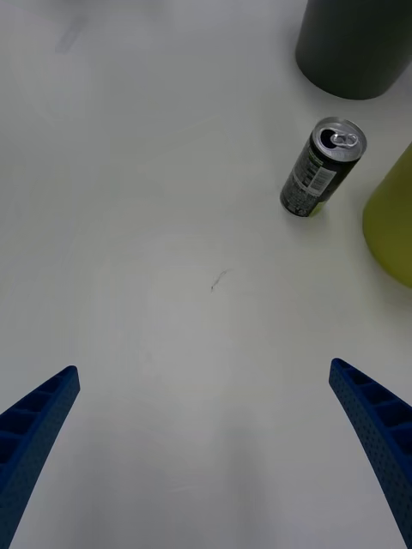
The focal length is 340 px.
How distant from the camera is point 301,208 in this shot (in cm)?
38.1

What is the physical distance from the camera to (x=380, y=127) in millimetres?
464

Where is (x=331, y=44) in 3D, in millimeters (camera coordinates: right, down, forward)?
(165, -297, 424)

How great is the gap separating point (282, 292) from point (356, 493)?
197mm

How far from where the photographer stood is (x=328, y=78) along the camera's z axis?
46.0cm

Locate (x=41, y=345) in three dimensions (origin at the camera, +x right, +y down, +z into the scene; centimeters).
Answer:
(-14.8, 6.3, 30.9)

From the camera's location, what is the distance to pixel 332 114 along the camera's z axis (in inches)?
18.22

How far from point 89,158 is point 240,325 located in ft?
0.834

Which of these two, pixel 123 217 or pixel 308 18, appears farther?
pixel 308 18

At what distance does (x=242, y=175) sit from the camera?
1.340 ft

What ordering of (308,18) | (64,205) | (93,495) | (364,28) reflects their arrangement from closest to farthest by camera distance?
(93,495) → (64,205) → (364,28) → (308,18)

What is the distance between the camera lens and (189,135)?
41.8 centimetres

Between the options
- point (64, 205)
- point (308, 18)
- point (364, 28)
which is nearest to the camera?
point (64, 205)

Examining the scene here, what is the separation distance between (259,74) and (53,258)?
379 millimetres

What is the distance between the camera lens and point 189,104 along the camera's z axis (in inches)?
17.15

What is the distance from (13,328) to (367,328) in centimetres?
35.6

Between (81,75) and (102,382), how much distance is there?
37.9 cm

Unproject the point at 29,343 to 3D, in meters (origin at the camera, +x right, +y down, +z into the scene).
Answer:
(-0.159, 0.061, 0.308)

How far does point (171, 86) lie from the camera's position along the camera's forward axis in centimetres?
44.2

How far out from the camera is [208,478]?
0.290m

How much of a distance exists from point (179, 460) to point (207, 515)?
0.048 metres

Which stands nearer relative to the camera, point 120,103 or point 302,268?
point 302,268

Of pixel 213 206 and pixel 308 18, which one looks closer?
pixel 213 206
